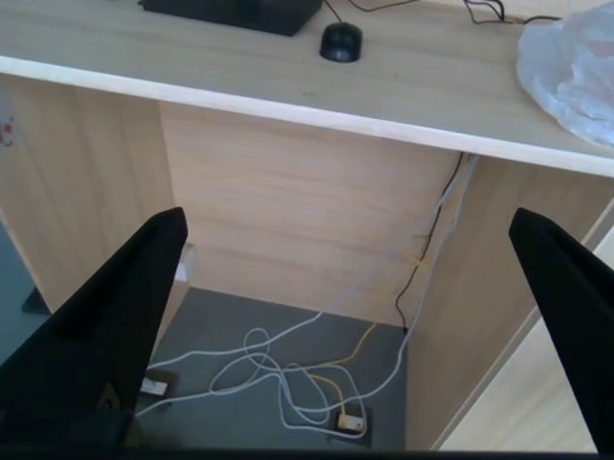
> Camera-to-floor @ (302, 387) range? Answer in mm. Use a full sentence.
The distance between the camera and the floor @ (302, 387) comes out to 1186 millimetres.
> Distance from camera to the point at (491, 375): does it exceed 300 millimetres?
yes
> Tell me how far into the scene the point at (274, 197) sits, measured from the camera. Answer in mm. Use a full sentence.
Seen from the camera, the point at (274, 197) lies at a depth of 1086 millimetres.
